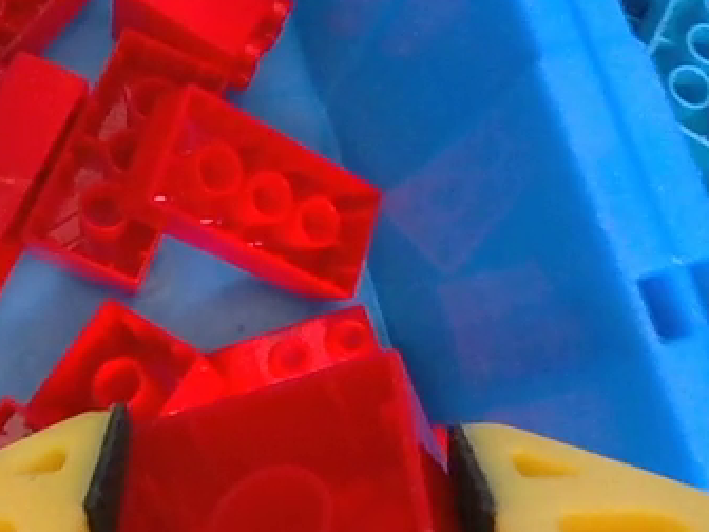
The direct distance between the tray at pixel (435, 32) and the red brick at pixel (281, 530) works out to 13 cm.
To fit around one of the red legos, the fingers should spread 4 cm.
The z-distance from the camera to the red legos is 21 cm.
